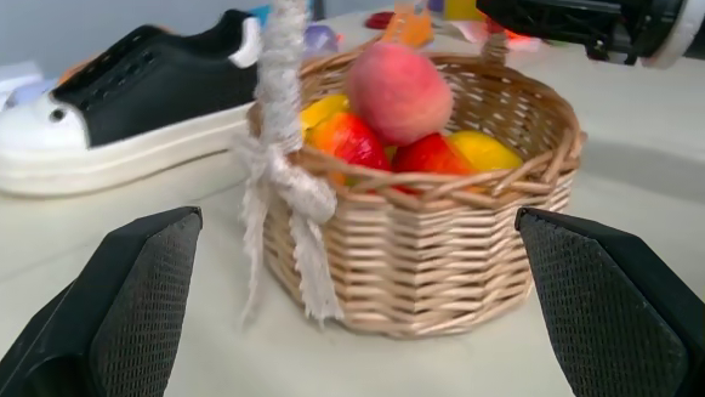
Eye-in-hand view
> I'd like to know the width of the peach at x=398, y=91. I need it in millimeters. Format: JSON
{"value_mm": 64}
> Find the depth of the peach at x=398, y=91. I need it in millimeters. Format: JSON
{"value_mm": 277}
